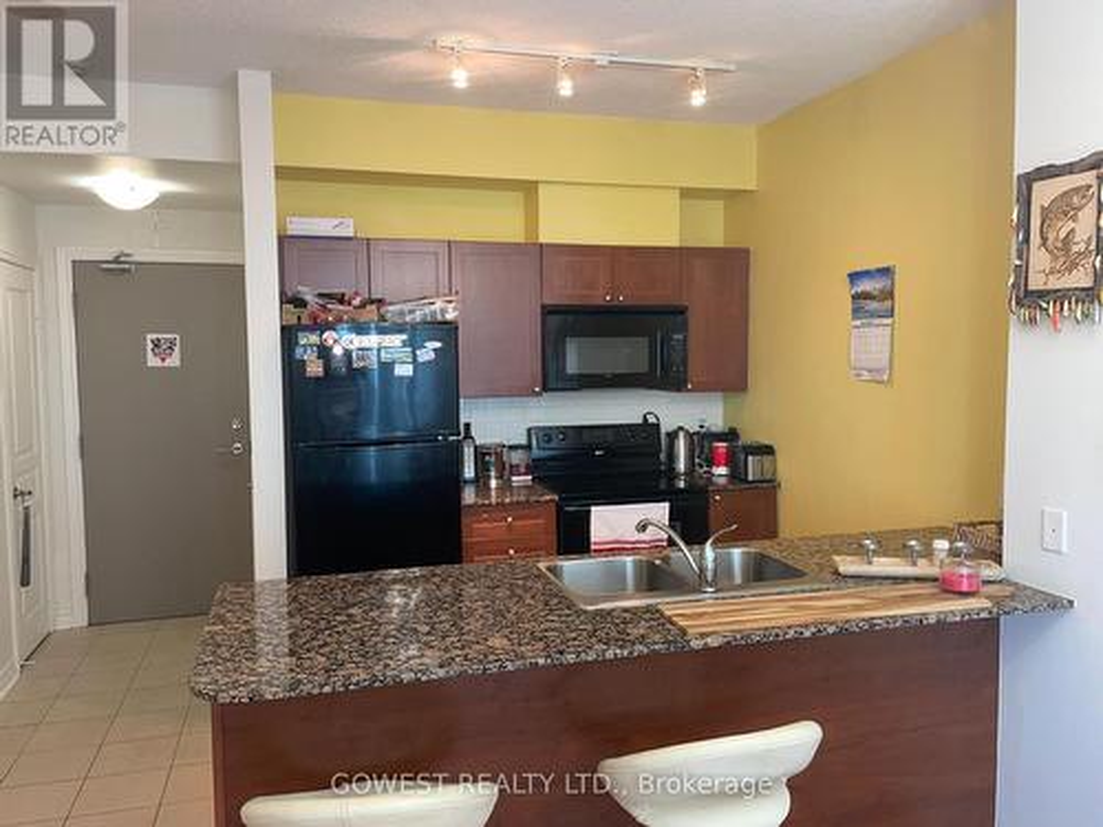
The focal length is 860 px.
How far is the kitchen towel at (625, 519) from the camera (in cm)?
398.0
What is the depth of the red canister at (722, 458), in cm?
442.6
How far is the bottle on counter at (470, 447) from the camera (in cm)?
428.9
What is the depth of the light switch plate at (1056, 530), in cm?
222.7
